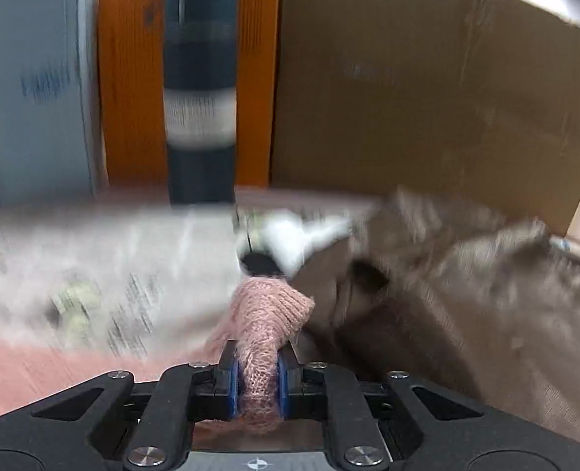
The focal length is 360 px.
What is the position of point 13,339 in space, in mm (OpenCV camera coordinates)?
(-161, 60, 164)

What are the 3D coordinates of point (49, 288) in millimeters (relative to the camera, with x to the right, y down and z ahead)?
(-167, 35, 215)

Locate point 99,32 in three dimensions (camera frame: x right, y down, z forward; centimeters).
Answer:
(-19.6, -22.3, 31.0)

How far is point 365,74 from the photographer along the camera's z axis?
13.77 inches

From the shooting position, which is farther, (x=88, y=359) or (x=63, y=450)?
(x=88, y=359)

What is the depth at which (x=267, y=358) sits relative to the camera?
4.24 inches

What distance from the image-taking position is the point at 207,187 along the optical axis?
0.329 m

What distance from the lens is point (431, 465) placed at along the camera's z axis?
49 mm

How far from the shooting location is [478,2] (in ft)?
0.971

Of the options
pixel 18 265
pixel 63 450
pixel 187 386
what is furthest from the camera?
pixel 18 265

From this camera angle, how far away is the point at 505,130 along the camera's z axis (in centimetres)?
35.8

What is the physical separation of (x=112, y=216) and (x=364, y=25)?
12.46 inches

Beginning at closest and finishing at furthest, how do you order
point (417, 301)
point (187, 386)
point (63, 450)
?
point (63, 450) → point (187, 386) → point (417, 301)

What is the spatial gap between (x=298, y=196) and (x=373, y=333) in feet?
0.882

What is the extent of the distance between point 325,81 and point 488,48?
0.622 ft

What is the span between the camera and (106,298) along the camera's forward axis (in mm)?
210

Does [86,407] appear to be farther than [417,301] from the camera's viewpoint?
No

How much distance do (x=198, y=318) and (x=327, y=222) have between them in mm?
181

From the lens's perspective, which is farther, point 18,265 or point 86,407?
point 18,265

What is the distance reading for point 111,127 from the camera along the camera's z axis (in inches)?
14.34

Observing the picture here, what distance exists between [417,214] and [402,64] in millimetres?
195

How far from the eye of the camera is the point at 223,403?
0.082 meters

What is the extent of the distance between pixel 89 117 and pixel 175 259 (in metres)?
0.197
